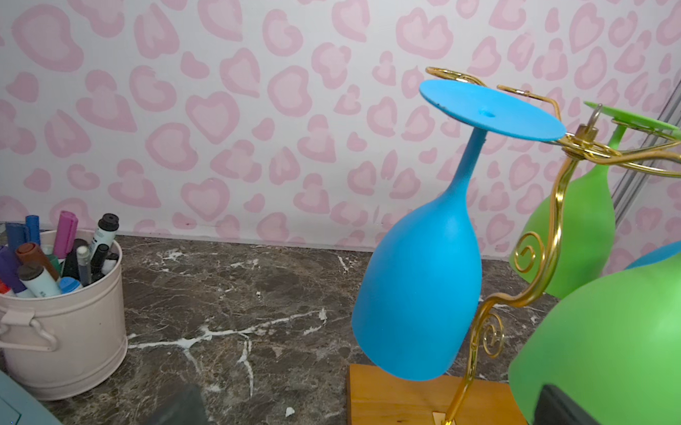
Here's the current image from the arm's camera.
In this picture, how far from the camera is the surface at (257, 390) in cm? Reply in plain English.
It's roughly 38.4 cm from the lens.
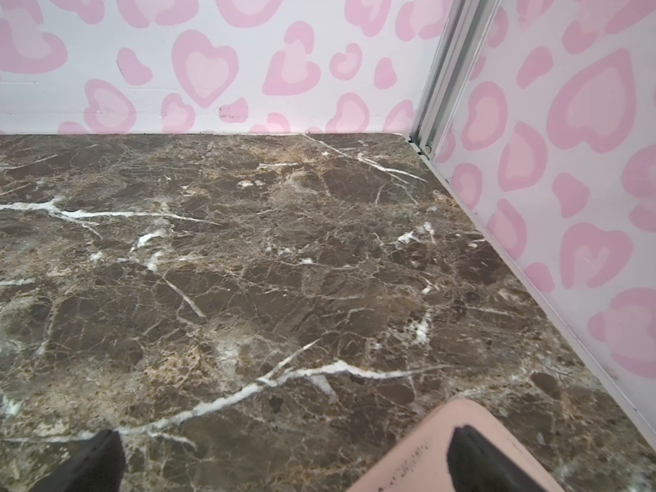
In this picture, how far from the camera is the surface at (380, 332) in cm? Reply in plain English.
It's roughly 23.2 cm from the lens.
